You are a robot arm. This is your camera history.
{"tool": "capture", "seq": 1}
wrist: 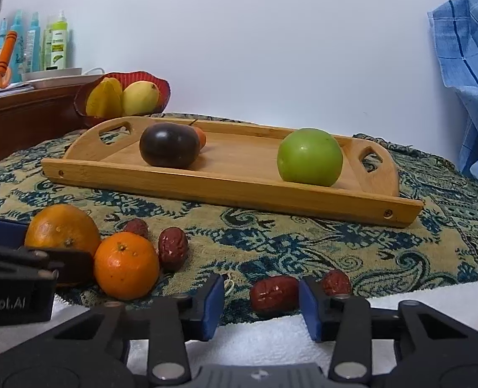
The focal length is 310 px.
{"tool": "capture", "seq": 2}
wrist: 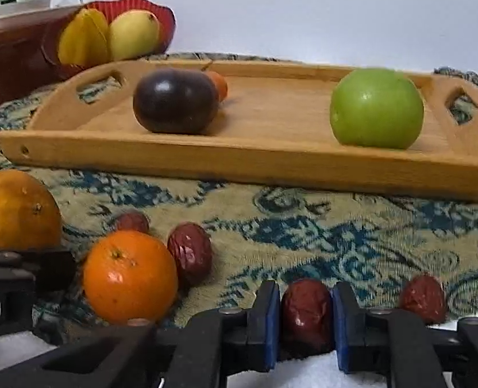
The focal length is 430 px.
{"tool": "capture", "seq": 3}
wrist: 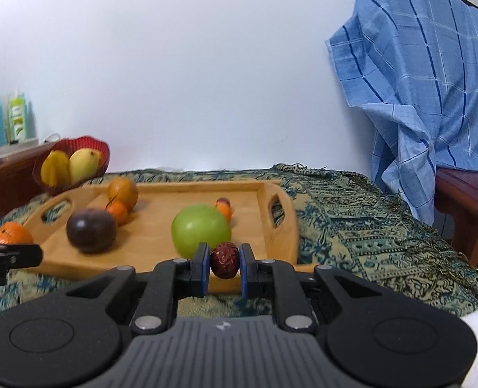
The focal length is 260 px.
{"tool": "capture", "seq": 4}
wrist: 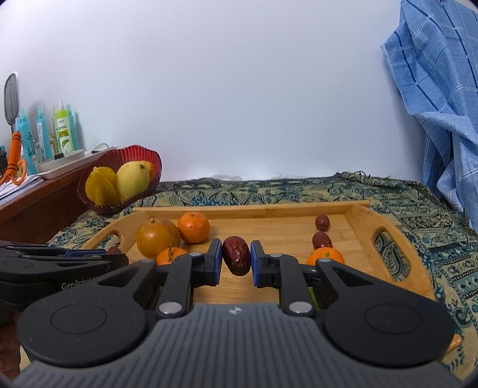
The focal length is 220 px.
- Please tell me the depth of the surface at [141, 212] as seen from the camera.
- 33.9 centimetres
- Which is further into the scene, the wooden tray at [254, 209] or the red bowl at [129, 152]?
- The red bowl
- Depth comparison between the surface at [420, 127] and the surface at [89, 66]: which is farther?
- The surface at [89, 66]
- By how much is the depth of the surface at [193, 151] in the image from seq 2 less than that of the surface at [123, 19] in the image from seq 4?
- 25.1 centimetres
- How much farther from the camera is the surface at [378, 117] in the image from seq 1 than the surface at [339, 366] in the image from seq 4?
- 70.5 centimetres
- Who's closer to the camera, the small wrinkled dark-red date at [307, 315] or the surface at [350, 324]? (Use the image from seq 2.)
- The surface at [350, 324]
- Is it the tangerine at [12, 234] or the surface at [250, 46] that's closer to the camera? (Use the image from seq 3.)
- The tangerine at [12, 234]
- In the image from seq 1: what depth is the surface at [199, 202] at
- 28.1 centimetres
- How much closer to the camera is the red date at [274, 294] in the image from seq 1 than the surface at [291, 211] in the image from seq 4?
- 15.4 centimetres
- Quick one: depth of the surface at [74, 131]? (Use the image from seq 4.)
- 63.8 centimetres
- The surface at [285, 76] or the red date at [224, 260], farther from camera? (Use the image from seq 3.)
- The surface at [285, 76]
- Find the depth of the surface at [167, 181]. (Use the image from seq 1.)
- 27.6 centimetres
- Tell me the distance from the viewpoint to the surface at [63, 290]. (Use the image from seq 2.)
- 19.1 centimetres
